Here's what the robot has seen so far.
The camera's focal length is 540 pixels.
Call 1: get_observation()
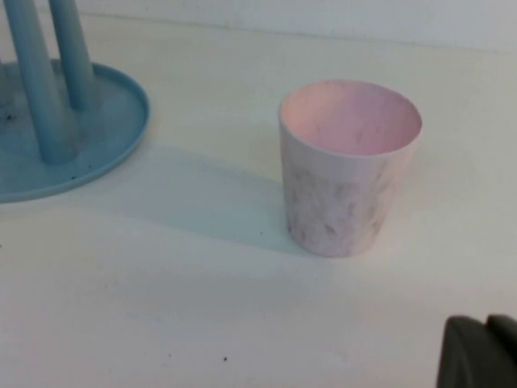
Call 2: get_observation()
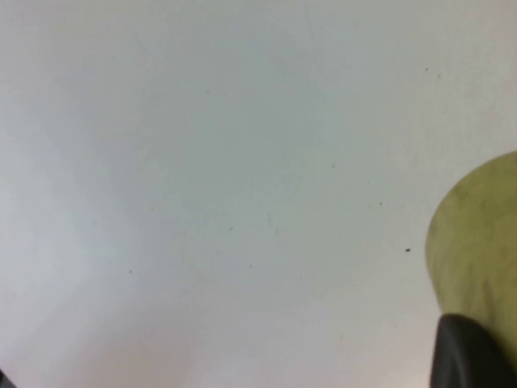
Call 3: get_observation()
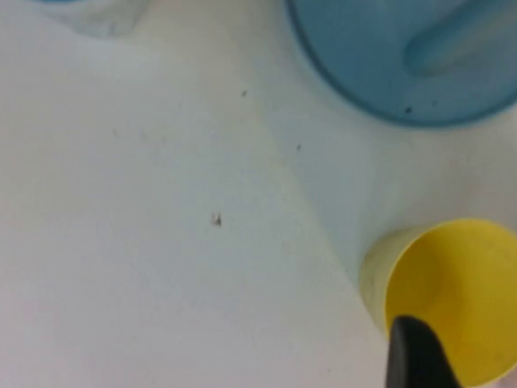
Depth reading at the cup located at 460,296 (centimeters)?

33.7

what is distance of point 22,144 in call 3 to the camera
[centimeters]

33.1

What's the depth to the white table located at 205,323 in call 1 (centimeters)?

29.9

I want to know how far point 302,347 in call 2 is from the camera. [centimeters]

28.4

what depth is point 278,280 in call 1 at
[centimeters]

32.6

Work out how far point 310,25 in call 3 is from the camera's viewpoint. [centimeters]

34.9

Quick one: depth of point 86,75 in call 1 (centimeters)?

43.5

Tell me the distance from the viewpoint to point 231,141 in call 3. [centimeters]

34.4

